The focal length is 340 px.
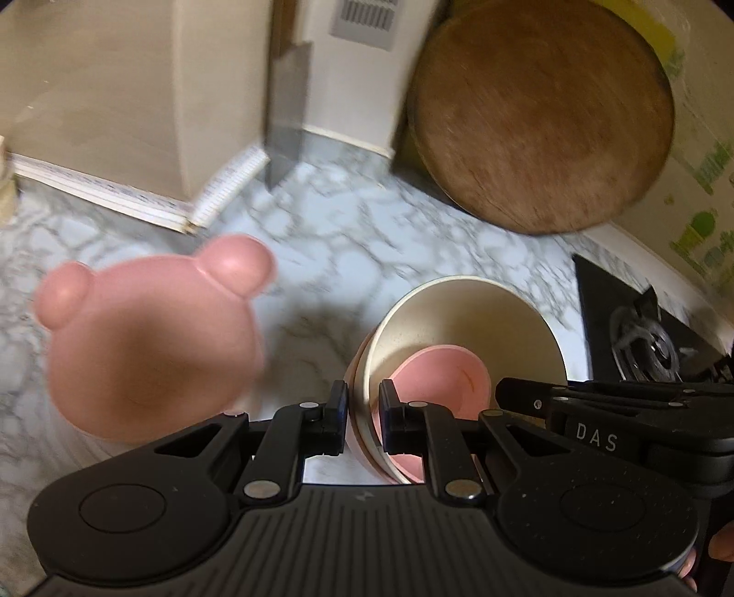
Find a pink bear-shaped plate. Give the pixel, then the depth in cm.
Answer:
(147, 335), 25.1 cm

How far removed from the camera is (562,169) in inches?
15.21

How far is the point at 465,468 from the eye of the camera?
0.065m

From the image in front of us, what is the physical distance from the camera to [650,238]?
517 millimetres

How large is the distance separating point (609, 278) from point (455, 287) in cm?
52.9

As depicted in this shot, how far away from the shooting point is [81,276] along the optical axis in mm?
233

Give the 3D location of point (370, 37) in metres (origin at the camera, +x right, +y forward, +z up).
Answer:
(0.009, 0.322, 0.323)

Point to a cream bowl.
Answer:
(464, 321)

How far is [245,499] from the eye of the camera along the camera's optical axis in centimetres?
5.6

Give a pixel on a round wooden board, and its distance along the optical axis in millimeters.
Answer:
[542, 115], 333 millimeters

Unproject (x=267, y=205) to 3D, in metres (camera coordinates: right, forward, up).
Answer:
(-0.121, 0.410, 0.126)

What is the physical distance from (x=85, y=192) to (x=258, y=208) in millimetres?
228

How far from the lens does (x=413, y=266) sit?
407 millimetres

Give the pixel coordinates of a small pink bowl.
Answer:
(440, 381)

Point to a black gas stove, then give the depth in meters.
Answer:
(651, 340), 0.368 meters

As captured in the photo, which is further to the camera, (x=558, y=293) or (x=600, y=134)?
(x=558, y=293)

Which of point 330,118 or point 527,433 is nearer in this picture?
point 527,433

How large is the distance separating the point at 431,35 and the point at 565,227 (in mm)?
345

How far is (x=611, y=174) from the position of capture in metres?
0.363

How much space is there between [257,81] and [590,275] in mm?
569

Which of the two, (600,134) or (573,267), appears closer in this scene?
(600,134)

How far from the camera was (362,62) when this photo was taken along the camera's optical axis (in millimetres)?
351
